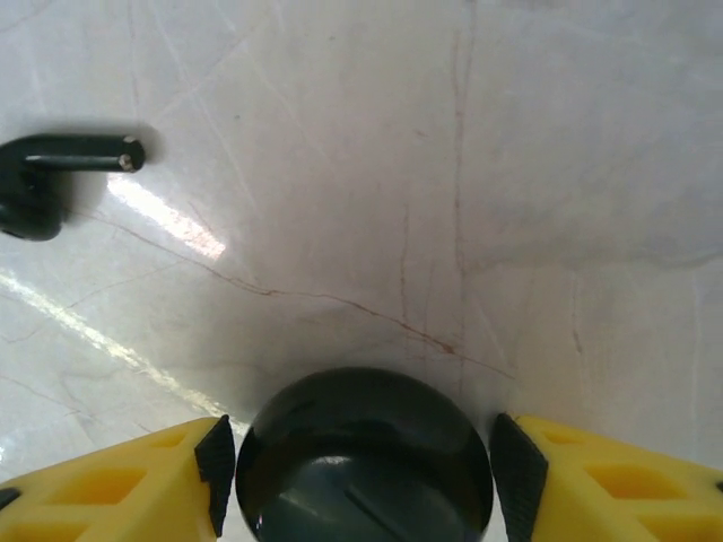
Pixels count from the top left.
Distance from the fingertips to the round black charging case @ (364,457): 0.8 in.
